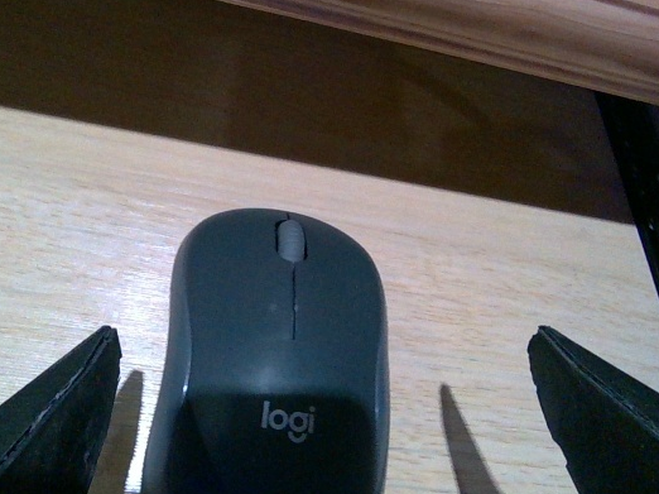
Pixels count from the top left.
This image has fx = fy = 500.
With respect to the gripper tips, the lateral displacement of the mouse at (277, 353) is 0.8 centimeters left.
